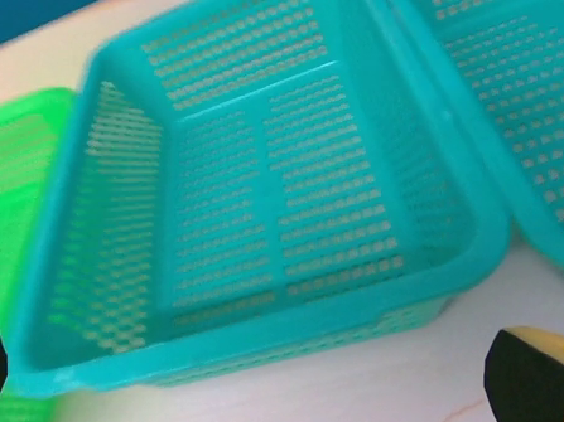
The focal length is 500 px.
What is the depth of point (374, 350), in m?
0.292
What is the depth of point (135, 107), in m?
0.485
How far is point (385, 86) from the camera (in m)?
0.337
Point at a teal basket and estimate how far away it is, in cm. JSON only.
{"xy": [265, 185], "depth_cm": 41.2}
